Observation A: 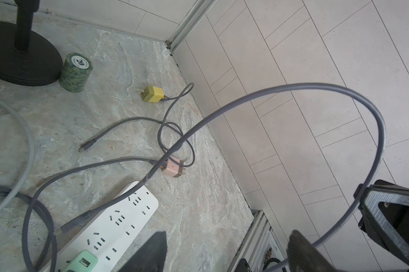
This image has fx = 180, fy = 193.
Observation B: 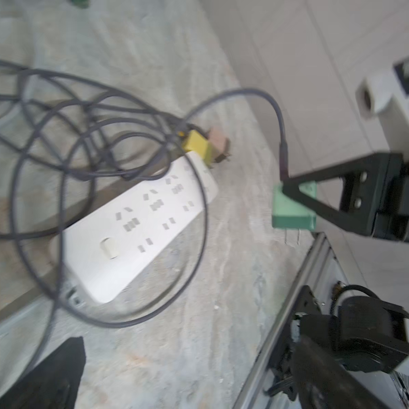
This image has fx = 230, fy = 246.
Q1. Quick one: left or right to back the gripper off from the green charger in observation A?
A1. Right.

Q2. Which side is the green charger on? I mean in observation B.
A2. Right.

